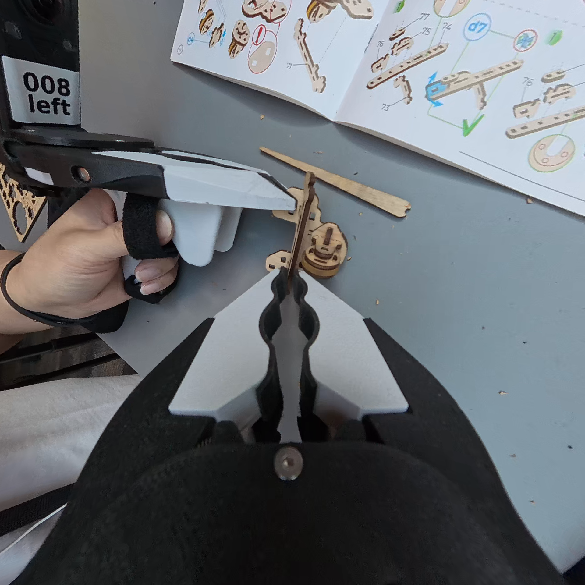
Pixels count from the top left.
Operator: Need depth of the spot at pixel (194,574) from the camera. I need it in meters. No need to be exact. Just the number.
Robot: 0.04
Operator: Need depth of the loose wooden stick at pixel (342,183) from the camera. I need it in meters. No need to be exact. Just the number.
Robot: 0.14
Operator: Need depth of the open instruction booklet at pixel (443,79) from the camera. I need it in meters. No need to be exact. Just the number.
Robot: 0.12
Operator: Need depth of the grey table at pixel (443,316) from the camera. I need it in meters. No need to be exact. Just the number.
Robot: 0.13
Operator: Need depth of the spot at pixel (373,130) from the camera. I need it in meters. No need to be exact. Just the number.
Robot: 0.13
Operator: Need depth of the thin wooden strip at pixel (302,227) from the camera. I need it in meters. No need to be exact. Just the number.
Robot: 0.13
Operator: what depth is the spot at pixel (110,341) at
I need it in meters. No need to be exact. Just the number.
Robot: 0.28
Operator: When you look at this picture and think about how far things are from the camera, which would you say is nearer, the cut-out wooden sheet at pixel (16,205) or the spot at pixel (154,236)?
Robot: spot at pixel (154,236)
